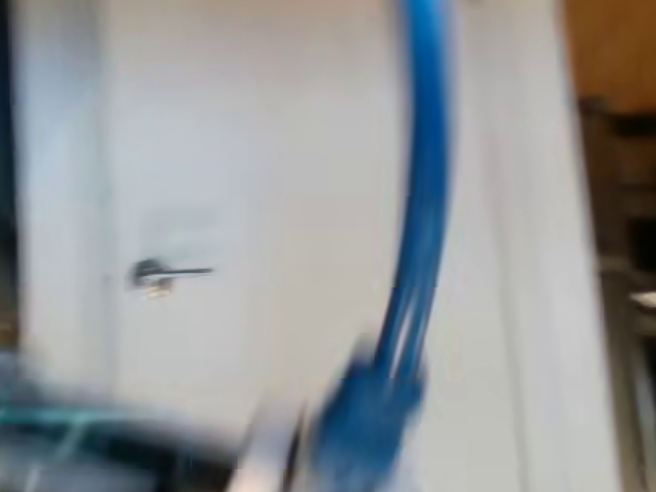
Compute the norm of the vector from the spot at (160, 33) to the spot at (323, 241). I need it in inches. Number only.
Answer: 19.4
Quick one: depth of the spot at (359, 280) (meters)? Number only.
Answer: 1.564
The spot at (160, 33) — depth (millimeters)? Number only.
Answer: 1612
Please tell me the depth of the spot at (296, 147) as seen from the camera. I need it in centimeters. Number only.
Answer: 160.2
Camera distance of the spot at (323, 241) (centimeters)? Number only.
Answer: 157.2
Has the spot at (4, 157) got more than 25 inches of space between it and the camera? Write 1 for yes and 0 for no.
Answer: 1
